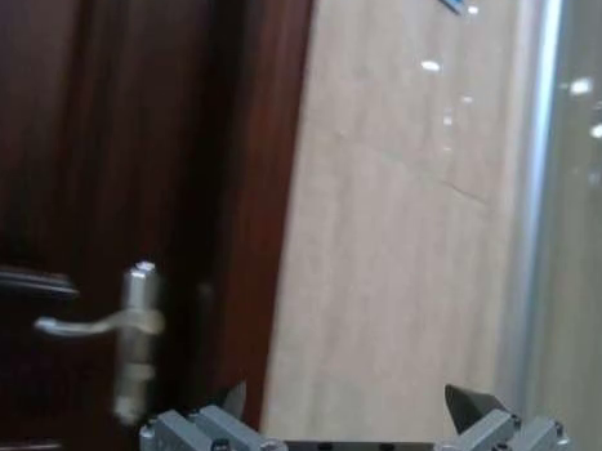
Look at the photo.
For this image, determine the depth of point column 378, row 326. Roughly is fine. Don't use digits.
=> Fifty-nine centimetres.
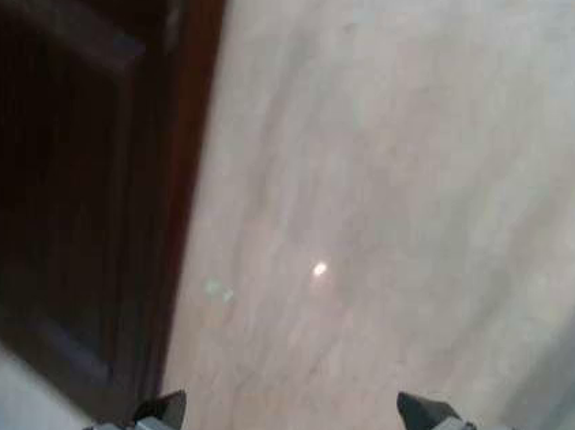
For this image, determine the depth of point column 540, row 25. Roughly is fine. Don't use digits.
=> Forty-seven centimetres.
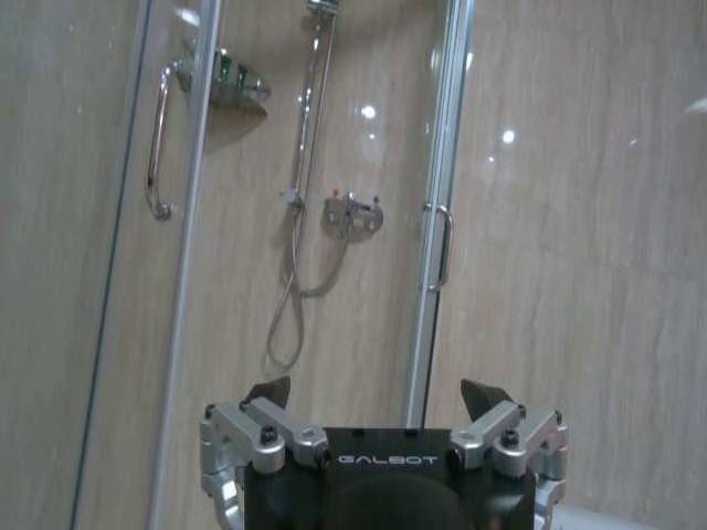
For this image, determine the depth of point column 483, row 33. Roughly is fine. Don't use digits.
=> One hundred twenty-four centimetres.
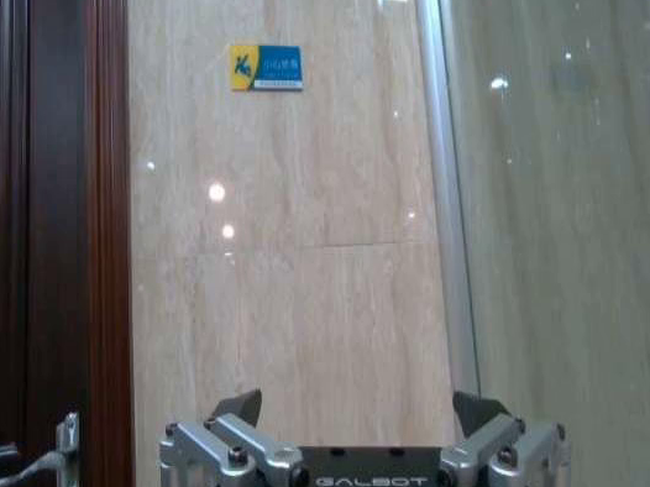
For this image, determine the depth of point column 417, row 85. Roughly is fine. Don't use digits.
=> Seventy-three centimetres.
